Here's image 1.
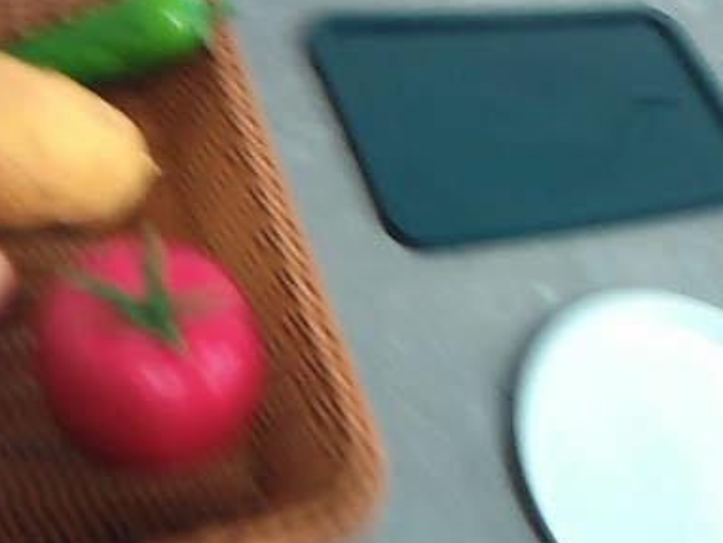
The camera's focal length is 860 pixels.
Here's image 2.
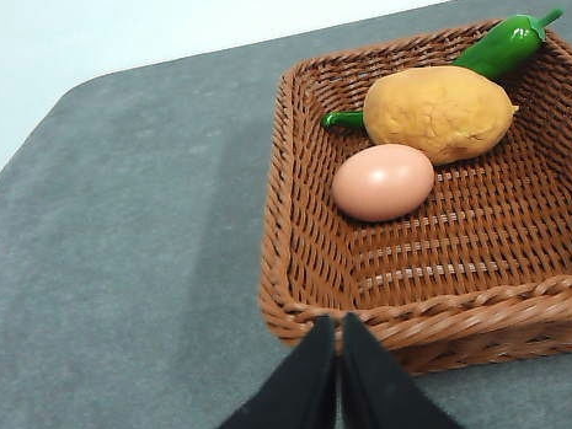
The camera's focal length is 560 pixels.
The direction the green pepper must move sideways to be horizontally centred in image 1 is right.
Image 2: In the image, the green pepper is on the right.
